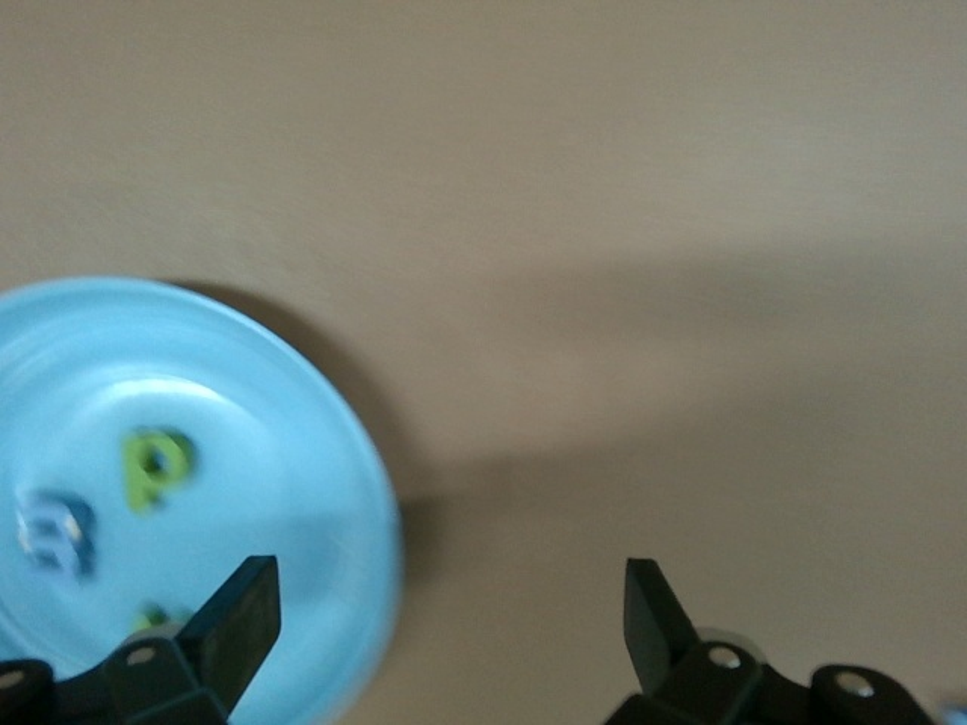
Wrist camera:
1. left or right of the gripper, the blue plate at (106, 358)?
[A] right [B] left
B
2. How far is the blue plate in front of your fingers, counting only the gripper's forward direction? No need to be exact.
3 in
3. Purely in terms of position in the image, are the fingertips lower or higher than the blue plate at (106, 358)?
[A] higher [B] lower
B
